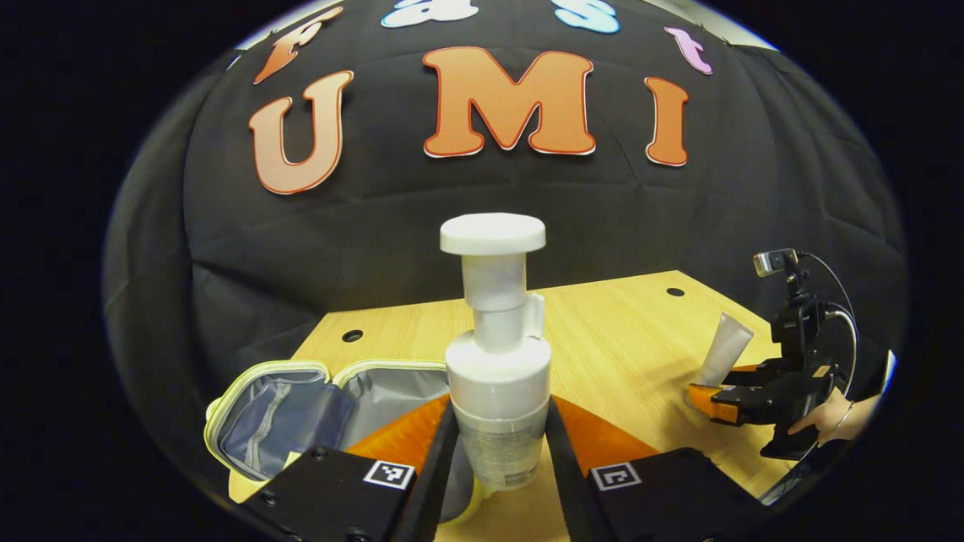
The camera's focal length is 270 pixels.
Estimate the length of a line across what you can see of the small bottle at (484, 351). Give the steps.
Actual size ~ 4.3 cm
Edges: (444, 353), (549, 349)
Size in pixels = sqrt((549 - 444)**2 + (353 - 349)**2) = 105 px
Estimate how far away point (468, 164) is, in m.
0.52
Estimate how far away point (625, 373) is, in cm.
41.0
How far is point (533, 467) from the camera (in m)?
0.13
